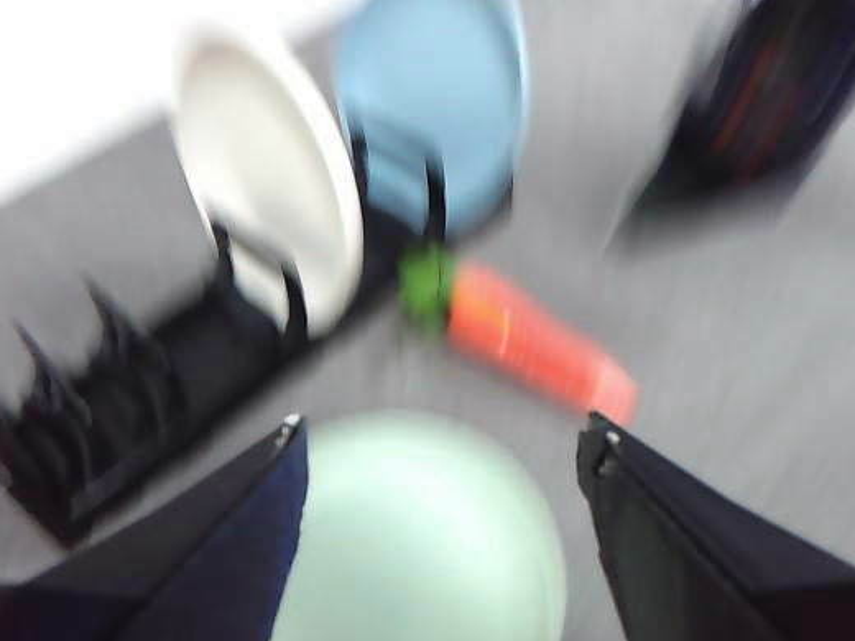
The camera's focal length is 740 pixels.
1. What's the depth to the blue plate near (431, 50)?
59.6 cm
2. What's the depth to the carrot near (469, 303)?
48.8 cm
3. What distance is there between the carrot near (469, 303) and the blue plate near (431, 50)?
22.9 cm
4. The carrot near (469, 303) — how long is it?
19.5 cm
